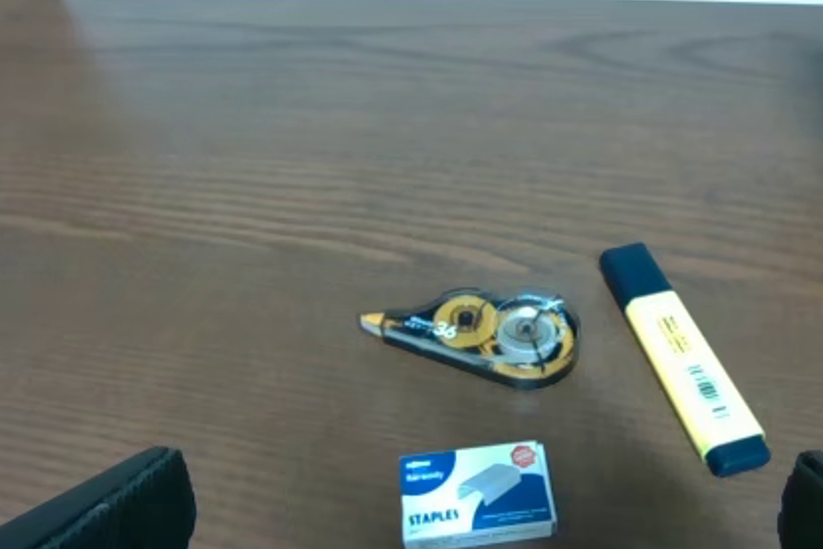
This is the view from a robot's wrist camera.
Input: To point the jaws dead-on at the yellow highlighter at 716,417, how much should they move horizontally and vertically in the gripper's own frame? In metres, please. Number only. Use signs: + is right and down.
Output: (0.089, 0.088)
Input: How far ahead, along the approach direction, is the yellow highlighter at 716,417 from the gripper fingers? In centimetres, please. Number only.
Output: 12.1
